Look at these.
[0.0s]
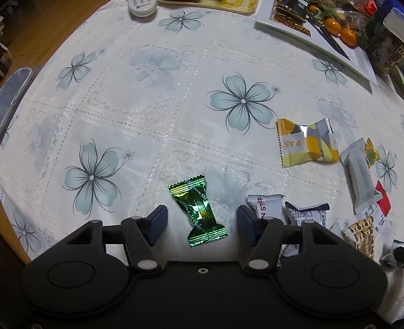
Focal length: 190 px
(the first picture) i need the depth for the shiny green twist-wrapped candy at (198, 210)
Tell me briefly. Roughly 0.154 m.
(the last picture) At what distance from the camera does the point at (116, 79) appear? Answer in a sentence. That's 0.198 m.
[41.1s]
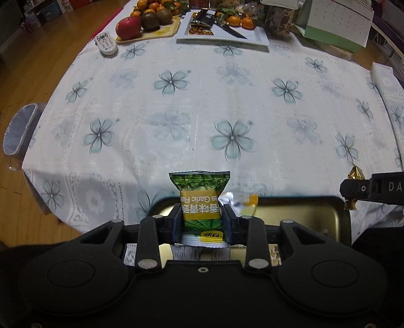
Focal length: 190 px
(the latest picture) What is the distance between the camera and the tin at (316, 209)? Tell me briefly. Close to 0.256 m.
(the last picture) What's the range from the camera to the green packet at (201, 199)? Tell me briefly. About 0.149 m from the camera.
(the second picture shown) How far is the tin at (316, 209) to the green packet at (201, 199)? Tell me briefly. Roughly 0.215 m.
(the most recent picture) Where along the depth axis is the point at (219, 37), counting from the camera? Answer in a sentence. Its depth is about 0.399 m.
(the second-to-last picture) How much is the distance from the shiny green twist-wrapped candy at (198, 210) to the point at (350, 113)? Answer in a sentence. The distance is about 0.247 m.
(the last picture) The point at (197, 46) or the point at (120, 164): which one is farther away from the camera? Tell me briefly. Farther: the point at (197, 46)
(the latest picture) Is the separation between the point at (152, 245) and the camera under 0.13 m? Yep.
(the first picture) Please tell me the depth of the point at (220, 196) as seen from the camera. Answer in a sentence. I'd say 0.168 m.
